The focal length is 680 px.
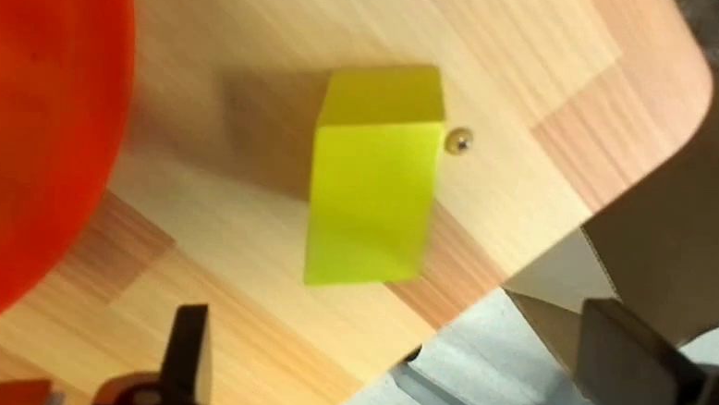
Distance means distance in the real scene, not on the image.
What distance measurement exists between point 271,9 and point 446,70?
51 mm

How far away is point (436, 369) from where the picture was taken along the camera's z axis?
1089mm

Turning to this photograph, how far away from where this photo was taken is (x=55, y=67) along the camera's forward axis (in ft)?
0.504

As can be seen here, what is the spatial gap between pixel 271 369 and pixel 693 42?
157mm

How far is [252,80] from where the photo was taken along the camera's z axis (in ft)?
0.577

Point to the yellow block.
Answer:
(375, 202)

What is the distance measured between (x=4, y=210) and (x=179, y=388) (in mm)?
80

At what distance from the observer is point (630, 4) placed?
0.194 m

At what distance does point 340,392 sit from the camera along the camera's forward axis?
0.233 metres

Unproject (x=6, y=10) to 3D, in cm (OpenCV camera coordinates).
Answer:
(-7.8, -4.3, 14.7)

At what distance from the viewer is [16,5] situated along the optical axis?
147 mm

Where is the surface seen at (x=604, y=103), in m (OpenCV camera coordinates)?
(0.070, -0.028, 0.207)

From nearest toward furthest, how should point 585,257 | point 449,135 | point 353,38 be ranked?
point 353,38 < point 449,135 < point 585,257

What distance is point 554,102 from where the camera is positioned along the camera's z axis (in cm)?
20.2

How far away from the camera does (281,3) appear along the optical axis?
0.168m

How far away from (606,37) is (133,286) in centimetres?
15.0

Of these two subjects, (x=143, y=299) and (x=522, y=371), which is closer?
(x=143, y=299)

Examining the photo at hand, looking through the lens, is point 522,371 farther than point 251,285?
Yes
